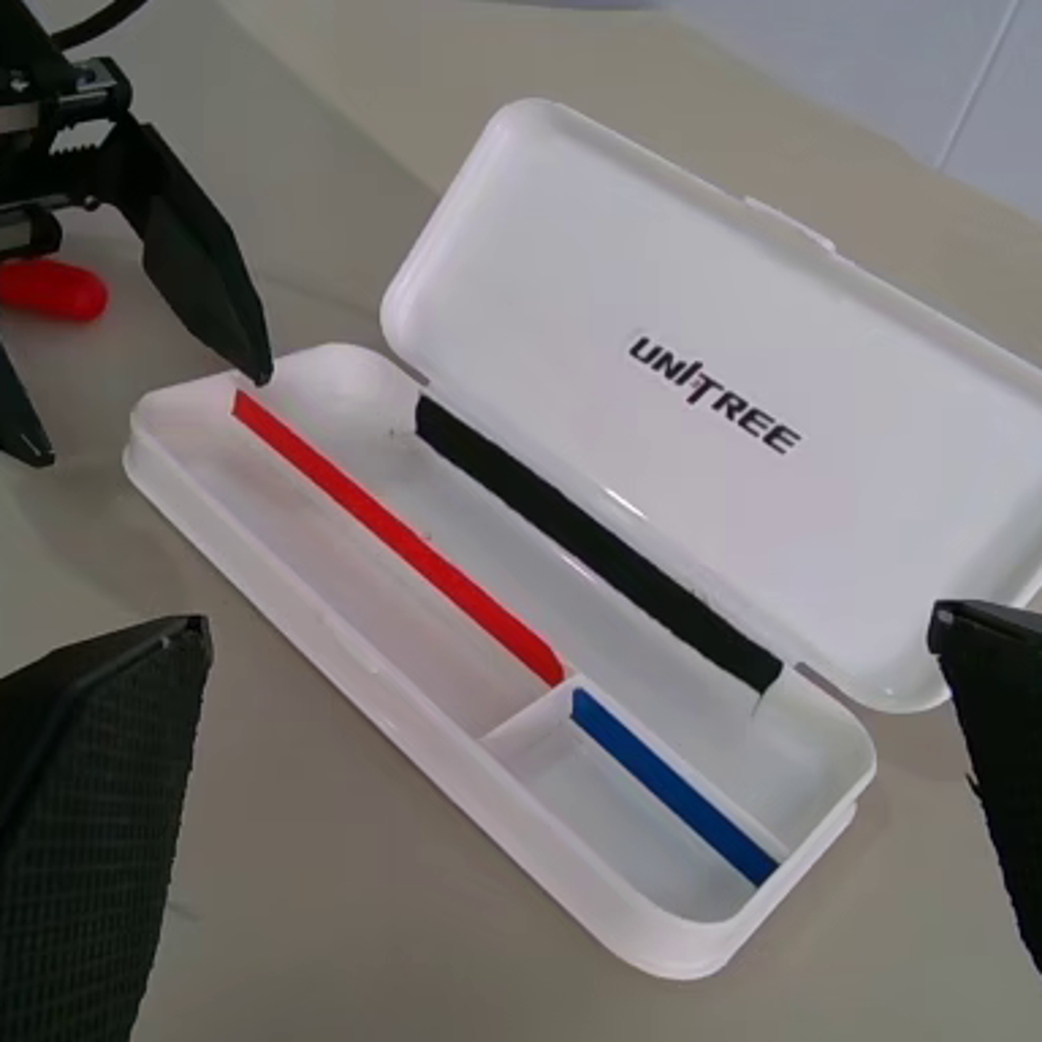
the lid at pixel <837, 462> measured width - 8.5 centimeters
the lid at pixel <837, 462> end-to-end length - 17.8 centimeters
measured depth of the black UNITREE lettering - 25.7 centimeters
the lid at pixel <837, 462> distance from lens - 24.7 centimeters
